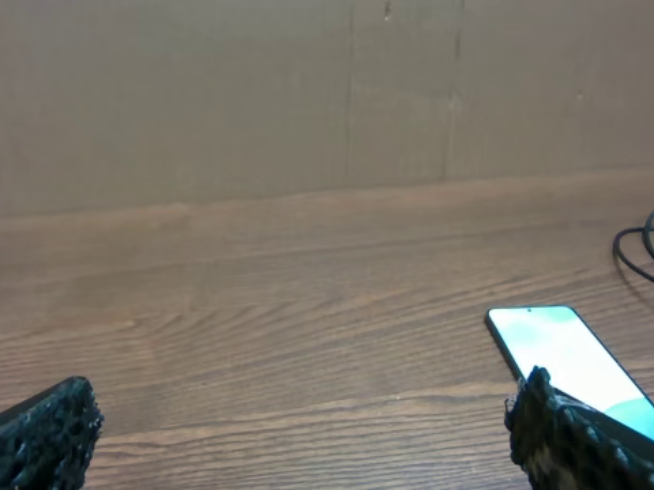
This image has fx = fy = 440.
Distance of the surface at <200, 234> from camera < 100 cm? Yes
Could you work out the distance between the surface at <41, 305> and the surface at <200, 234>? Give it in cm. About 18.1 cm
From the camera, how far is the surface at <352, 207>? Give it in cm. About 58.3 cm
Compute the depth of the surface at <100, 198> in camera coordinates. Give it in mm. About 585 mm
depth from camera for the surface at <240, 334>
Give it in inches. About 14.5 in
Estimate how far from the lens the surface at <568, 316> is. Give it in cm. About 37.2 cm
